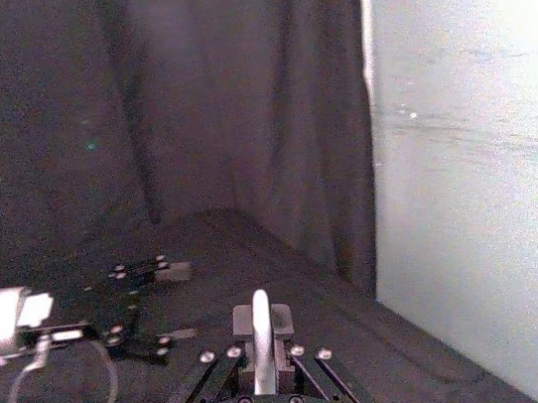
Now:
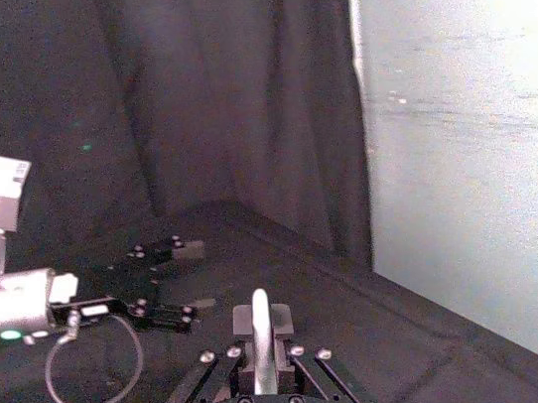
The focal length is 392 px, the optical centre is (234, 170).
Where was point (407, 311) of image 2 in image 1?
[405, 345]
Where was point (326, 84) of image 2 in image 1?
[333, 94]
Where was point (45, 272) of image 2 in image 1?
[17, 292]
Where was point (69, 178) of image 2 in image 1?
[65, 181]
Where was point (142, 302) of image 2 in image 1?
[117, 329]
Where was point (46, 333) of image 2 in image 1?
[17, 354]
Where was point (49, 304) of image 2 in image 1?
[17, 327]
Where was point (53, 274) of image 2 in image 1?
[26, 294]
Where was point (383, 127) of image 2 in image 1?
[392, 141]
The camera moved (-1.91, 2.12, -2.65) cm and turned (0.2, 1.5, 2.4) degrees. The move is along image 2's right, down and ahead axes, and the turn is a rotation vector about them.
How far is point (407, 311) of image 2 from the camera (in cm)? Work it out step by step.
Same point in image 1: (405, 345)
Lens distortion: small
Without the rotation = (405, 345) rotated by (-0.2, -1.5, -2.4) degrees = (400, 338)
Shift in y = 338 - 311 = 27 px
Pixels from centre = 338 - 170 = 168 px
Depth = (focal length * move down - pixels from centre * move ahead) / shift = (392 * 2.12 - 168 * (-2.65)) / 27 = (831.04 - (-445.2)) / 27 = 1276.24 / 27 = 47.3 cm
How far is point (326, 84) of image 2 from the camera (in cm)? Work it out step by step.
Same point in image 1: (333, 94)
Lens distortion: small
Without the rotation = (333, 94) rotated by (-0.2, -1.5, -2.4) degrees = (319, 92)
Shift in y = 92 - 84 = 8 px, too small to triangulate
Depth by eye ≈ 81.1 cm
